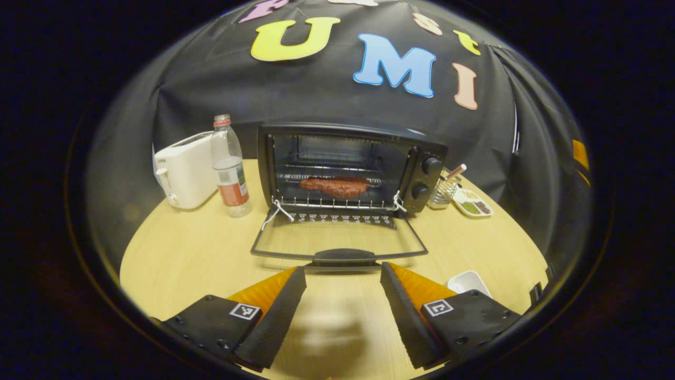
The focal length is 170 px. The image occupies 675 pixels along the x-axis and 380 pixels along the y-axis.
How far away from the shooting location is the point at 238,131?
1.733 feet

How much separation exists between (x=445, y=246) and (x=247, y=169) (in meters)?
0.663

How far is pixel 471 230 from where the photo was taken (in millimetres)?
331

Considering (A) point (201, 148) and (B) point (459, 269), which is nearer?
(B) point (459, 269)

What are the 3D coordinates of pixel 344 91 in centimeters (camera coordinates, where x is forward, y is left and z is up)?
(49.9, -2.3, 41.6)

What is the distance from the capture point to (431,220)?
0.368m

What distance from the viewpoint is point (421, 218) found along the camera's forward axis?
1.227 ft

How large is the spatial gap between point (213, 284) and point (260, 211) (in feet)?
0.713

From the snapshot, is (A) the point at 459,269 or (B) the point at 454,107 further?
(B) the point at 454,107

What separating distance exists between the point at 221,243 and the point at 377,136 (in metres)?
0.363

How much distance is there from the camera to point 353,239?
12.04 inches

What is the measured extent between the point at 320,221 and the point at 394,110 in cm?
54.2

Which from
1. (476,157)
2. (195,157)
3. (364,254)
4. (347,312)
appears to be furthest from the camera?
(476,157)

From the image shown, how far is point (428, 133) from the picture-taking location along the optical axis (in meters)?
0.613

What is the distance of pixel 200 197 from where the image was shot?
33.8cm

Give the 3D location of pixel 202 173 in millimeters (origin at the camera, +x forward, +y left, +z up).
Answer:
(333, 353, 63)

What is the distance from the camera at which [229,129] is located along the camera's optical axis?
0.244 m

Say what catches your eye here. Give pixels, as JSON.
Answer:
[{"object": "bench", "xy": [179, 253]}]
